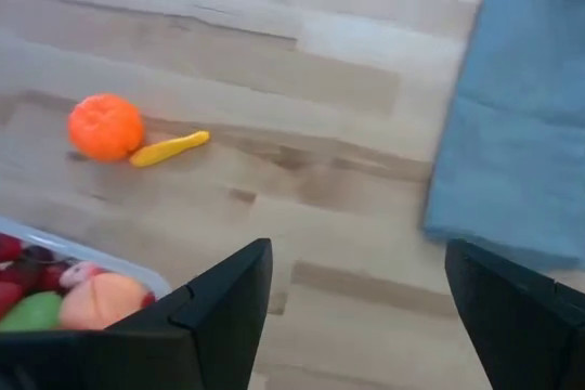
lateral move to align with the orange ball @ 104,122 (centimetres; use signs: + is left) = 18.4
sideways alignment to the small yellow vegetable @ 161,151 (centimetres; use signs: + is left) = 15.3
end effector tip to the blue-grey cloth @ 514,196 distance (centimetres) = 21.6
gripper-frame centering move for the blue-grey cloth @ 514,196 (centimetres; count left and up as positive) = [-13.0, -4.5]
